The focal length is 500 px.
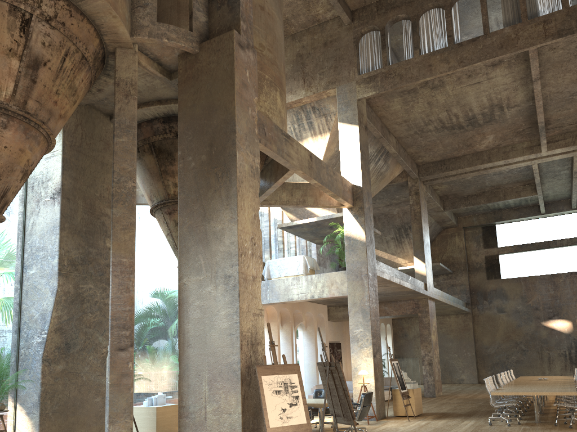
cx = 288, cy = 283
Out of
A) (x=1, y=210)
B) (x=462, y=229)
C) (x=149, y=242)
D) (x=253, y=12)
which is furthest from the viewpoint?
(x=149, y=242)

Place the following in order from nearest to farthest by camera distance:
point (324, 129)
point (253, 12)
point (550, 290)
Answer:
point (253, 12) → point (324, 129) → point (550, 290)

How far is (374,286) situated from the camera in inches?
533

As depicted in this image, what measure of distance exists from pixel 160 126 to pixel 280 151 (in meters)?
2.39

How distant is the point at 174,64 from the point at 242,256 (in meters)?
3.66

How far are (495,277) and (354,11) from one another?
17.8 meters

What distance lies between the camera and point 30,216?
29.2ft

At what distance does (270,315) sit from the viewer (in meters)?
17.3

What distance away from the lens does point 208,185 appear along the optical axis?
23.7 ft

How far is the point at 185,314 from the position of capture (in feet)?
23.5

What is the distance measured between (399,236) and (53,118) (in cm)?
2111

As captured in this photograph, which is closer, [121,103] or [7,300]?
[121,103]

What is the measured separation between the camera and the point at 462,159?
64.1 ft

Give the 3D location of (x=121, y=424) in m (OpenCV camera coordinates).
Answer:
(-2.23, 1.90, 6.63)

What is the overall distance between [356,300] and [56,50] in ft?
29.5

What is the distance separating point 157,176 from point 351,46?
25.2ft

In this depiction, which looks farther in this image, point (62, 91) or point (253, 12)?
point (253, 12)

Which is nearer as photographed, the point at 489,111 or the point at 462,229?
the point at 489,111

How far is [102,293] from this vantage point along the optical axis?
909 cm

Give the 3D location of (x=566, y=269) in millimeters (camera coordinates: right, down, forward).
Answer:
(28498, -1348, 50749)

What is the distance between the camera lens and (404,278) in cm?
1719

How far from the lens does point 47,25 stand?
250 inches

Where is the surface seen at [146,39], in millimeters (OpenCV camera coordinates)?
(-2091, -3594, 7306)
